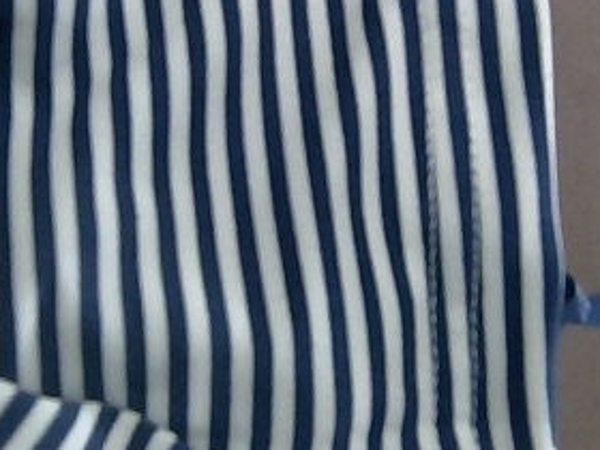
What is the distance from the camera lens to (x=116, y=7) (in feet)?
0.499

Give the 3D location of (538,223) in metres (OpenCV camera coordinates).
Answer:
(0.040, 0.000, 0.167)

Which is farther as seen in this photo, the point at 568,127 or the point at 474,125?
the point at 568,127

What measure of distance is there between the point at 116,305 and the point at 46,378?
0.050ft

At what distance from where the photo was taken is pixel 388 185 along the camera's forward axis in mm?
164

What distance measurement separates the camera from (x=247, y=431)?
0.160 metres

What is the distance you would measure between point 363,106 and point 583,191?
0.050 m

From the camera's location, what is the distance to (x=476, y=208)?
16.5 cm

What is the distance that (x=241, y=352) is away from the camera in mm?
158

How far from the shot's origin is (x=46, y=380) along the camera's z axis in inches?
5.91

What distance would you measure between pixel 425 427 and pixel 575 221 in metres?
0.049

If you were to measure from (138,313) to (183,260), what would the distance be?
0.011m

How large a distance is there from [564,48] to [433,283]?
5.2 centimetres

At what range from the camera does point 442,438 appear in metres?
0.168

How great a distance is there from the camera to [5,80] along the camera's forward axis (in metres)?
0.148

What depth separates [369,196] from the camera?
0.164m

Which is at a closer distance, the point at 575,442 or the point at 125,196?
the point at 125,196

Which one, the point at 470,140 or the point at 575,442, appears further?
the point at 575,442

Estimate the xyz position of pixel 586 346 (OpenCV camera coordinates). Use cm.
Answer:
(5.3, 2.2, 18.9)

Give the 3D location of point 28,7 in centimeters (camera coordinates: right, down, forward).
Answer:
(-4.1, -3.3, 14.6)

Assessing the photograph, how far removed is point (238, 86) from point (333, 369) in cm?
4.8
